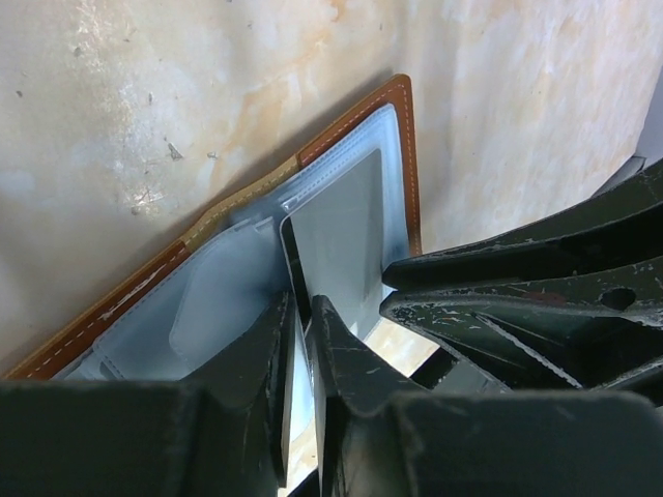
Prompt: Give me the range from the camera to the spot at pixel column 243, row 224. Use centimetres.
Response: It's about 12.8 cm away.

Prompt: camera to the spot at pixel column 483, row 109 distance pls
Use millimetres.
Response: 230 mm or so.

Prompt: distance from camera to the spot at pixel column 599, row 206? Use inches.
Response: I'd estimate 6.8 in.

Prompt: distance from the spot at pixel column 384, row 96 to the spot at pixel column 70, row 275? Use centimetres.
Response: 11.7 cm or so.

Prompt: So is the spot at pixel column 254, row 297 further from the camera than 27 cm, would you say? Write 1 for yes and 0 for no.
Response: 0

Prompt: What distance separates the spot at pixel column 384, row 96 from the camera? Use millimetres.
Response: About 162 mm.

